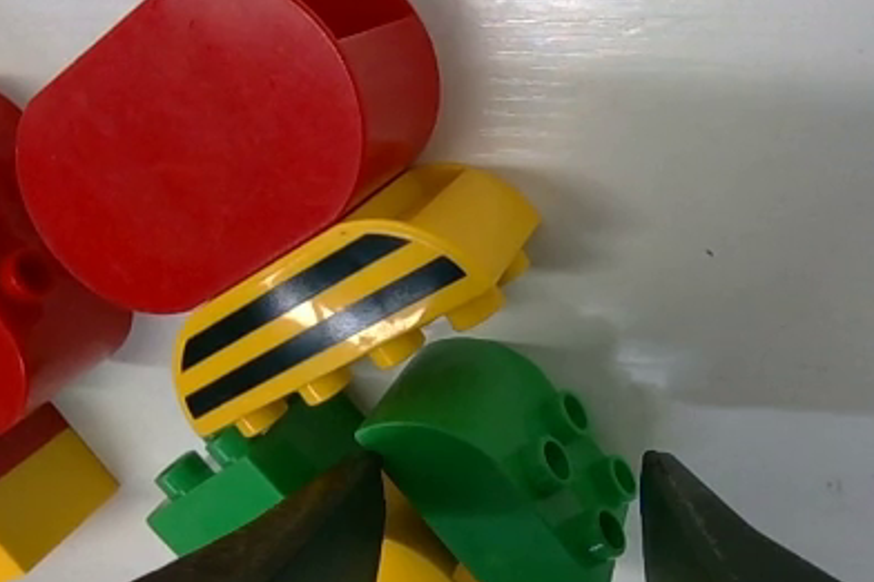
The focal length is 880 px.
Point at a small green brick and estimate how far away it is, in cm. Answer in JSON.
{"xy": [224, 493], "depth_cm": 15.7}
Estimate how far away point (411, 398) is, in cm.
14.9
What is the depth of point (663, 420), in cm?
16.4
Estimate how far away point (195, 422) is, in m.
0.149
